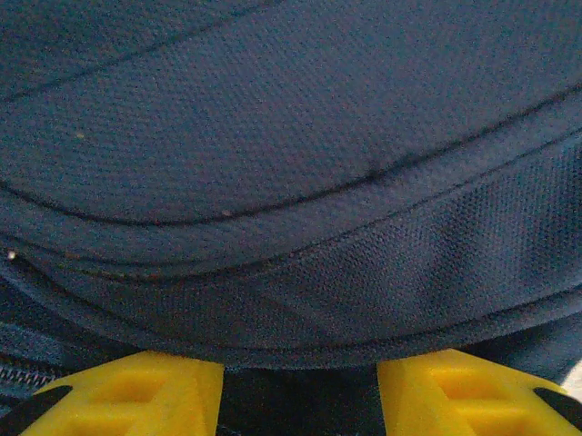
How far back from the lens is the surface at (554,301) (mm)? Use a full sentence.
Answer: Looking through the camera, the surface at (554,301) is about 62 mm away.
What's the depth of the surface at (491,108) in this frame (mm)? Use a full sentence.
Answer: The surface at (491,108) is at a depth of 53 mm.
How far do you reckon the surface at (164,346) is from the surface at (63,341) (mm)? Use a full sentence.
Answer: Between the surface at (164,346) and the surface at (63,341), the distance is 26 mm.
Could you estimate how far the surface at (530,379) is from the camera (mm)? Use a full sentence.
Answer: The surface at (530,379) is at a depth of 65 mm.
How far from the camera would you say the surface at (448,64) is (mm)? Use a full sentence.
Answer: The surface at (448,64) appears at a camera distance of 54 mm.
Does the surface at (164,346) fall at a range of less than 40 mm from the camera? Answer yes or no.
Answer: No.
